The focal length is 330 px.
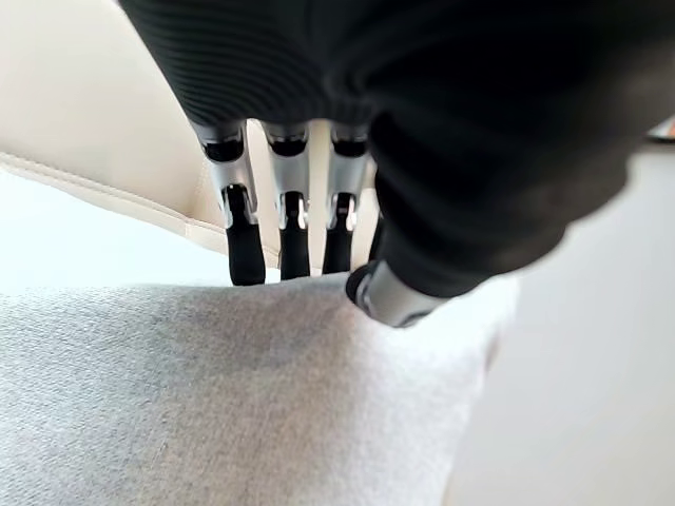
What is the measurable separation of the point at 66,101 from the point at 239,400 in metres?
0.335

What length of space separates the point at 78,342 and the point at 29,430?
0.028 metres

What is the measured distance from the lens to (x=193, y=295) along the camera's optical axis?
120mm

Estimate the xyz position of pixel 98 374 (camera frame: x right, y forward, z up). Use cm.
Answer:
(-8.1, 10.8, -3.4)

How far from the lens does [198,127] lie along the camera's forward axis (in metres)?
0.100

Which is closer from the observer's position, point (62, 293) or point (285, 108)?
point (285, 108)

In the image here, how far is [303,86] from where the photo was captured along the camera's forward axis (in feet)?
0.250

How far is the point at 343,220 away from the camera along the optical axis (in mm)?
148

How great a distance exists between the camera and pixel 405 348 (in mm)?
121

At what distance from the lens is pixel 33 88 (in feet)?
0.866

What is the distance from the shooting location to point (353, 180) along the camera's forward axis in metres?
0.136

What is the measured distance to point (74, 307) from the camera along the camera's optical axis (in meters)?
0.111

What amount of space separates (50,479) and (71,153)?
1.017 ft

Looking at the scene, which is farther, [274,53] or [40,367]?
[40,367]

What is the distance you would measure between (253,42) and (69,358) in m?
0.111

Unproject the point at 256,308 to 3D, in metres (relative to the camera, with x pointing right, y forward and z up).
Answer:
(-0.032, 0.119, -0.013)

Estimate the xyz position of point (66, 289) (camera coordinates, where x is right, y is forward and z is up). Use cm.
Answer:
(-9.4, 11.2, -0.6)

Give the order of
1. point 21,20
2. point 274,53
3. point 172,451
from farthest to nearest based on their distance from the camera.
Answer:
1. point 21,20
2. point 172,451
3. point 274,53

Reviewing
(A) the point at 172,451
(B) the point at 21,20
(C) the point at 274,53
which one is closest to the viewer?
(C) the point at 274,53

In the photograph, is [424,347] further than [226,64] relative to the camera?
Yes

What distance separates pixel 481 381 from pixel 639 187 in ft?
3.019

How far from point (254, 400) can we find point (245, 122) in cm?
9.7

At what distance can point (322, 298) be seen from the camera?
118mm
